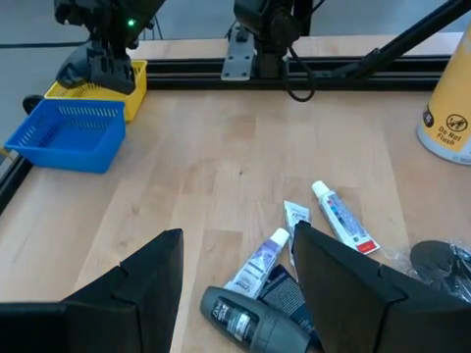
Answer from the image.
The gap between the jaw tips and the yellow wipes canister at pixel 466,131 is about 408 millimetres.
